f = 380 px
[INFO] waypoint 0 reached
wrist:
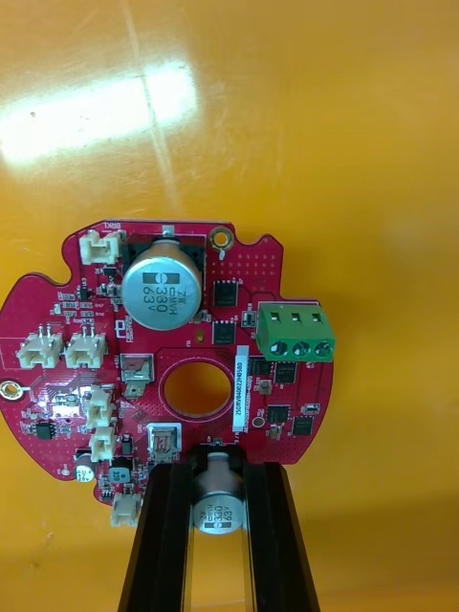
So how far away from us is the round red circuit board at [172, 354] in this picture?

10.1 cm

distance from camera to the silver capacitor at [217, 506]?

9.7 cm

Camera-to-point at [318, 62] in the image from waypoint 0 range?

9.9 cm

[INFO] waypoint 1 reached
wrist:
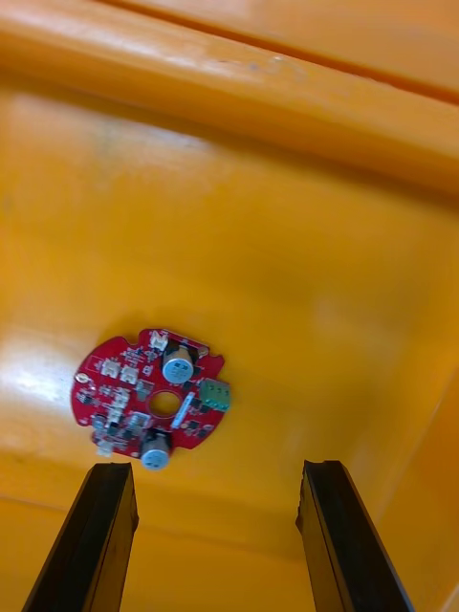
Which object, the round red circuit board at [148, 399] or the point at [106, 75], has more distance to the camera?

the round red circuit board at [148, 399]

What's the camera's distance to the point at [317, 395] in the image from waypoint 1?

22.8 cm

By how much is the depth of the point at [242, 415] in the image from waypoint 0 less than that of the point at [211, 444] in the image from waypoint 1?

13.3 cm

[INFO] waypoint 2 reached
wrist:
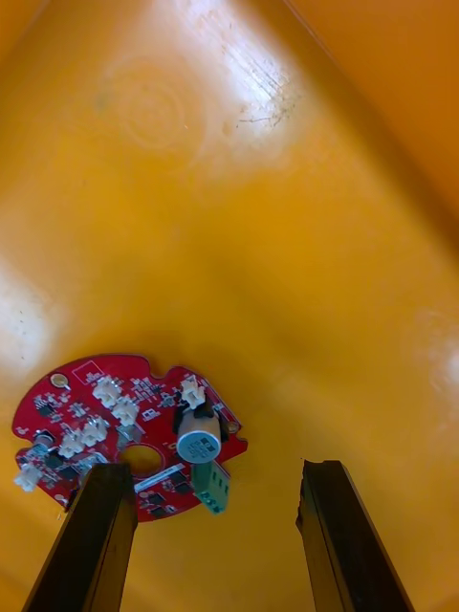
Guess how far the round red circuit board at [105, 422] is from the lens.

14.8 cm

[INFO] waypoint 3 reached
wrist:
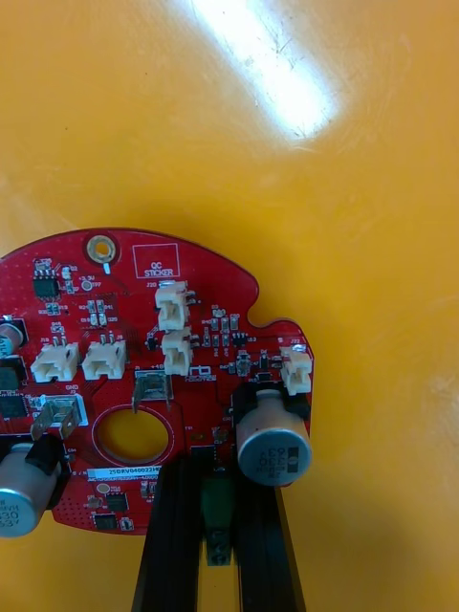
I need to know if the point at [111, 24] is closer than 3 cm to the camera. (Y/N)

N

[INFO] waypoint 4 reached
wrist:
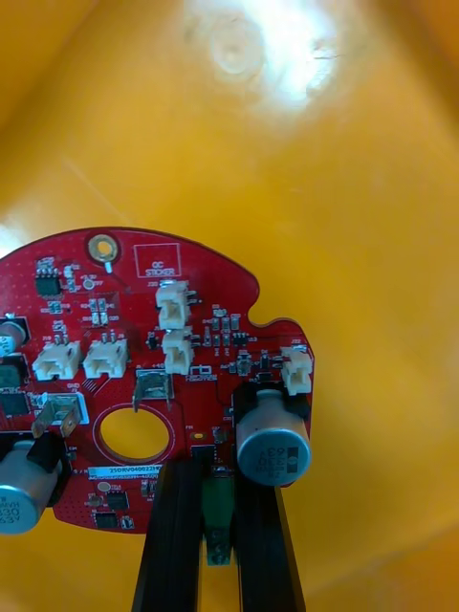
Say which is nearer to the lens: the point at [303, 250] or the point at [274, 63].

the point at [274, 63]

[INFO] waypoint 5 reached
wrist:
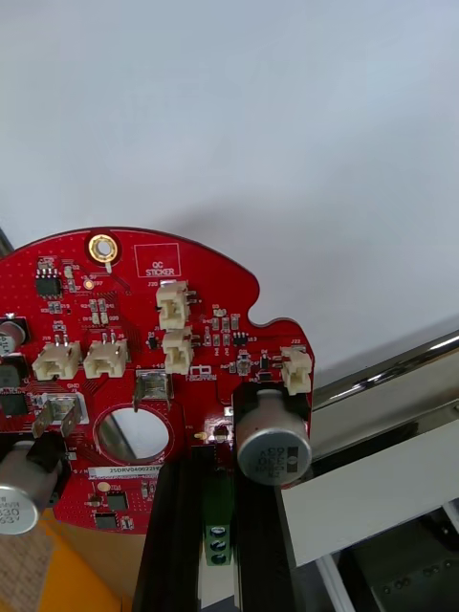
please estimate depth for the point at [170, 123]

14.0 cm

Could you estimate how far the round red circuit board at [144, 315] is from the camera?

9.1 cm

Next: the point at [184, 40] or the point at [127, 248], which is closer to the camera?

the point at [127, 248]

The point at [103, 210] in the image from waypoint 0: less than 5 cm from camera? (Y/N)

N

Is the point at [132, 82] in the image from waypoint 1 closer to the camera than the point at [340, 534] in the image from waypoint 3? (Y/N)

N

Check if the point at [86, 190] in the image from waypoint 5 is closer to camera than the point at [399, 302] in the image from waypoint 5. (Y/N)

Y

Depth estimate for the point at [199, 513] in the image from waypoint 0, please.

9.7 cm

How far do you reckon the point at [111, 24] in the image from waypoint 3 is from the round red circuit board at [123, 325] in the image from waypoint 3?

6.6 cm

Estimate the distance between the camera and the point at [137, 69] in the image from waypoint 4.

14.3 cm

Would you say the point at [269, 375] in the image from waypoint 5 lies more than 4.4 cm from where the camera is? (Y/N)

Y

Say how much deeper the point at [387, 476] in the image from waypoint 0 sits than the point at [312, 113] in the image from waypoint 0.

3.1 cm

